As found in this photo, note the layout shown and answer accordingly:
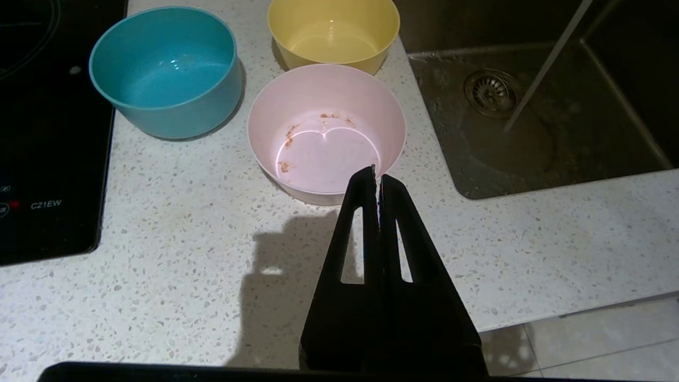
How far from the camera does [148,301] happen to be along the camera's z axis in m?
0.252

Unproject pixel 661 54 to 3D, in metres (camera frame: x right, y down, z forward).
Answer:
(0.550, -0.242, 0.588)

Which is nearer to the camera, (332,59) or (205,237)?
(205,237)

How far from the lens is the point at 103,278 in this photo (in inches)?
10.14

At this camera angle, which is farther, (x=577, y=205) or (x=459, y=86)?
(x=459, y=86)

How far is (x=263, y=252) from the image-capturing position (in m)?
0.270

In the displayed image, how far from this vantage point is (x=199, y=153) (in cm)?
30.2

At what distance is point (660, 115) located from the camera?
59.8cm

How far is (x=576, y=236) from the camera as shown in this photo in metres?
0.289

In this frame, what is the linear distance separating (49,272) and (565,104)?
0.794m

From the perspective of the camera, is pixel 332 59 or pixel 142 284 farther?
pixel 332 59

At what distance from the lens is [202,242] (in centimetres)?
27.1

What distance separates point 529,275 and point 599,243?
73mm

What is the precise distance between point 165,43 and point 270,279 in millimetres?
240

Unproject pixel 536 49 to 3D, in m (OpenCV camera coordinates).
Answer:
(0.405, -0.303, 0.707)

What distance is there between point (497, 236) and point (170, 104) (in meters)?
0.312

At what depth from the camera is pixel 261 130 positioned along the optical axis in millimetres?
278
